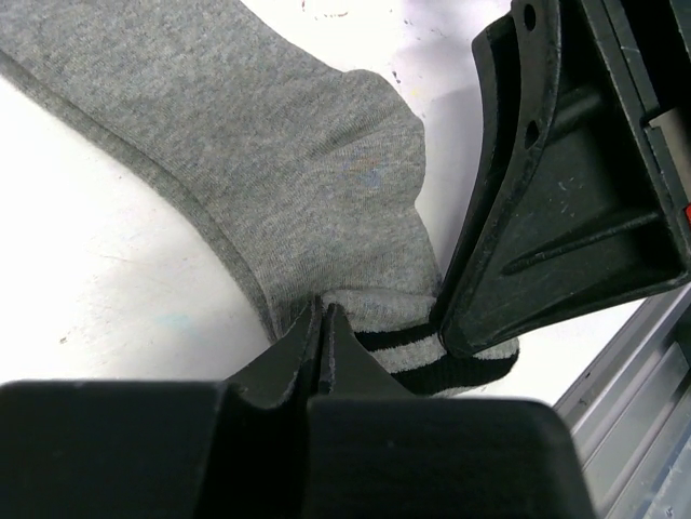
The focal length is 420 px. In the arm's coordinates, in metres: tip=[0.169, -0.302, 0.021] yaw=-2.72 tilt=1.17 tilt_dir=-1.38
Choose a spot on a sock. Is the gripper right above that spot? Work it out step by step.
Sock: at (292, 157)
Going straight down, the gripper lands at: (312, 315)
Gap right in the image: about -0.017 m
Gap up in the image: about 0.056 m
Image right, in the arm's axes = (cos(yaw), sin(yaw)) = (cos(-2.72), sin(-2.72)) = (-0.912, -0.409)
Image up, in the arm's axes = (-sin(yaw), cos(yaw)) = (0.409, -0.912)
Move = gap right * image right + gap up * image up = -0.017 * (-0.912, -0.409) + 0.056 * (0.409, -0.912) = (0.038, -0.044) m
New position = tip + move = (0.169, -0.302) + (0.038, -0.044) = (0.207, -0.346) m
Distance to move = sqrt(0.038^2 + (-0.044)^2) = 0.058 m
Lined up (within 0.02 m)? 0.058 >= 0.02, so no
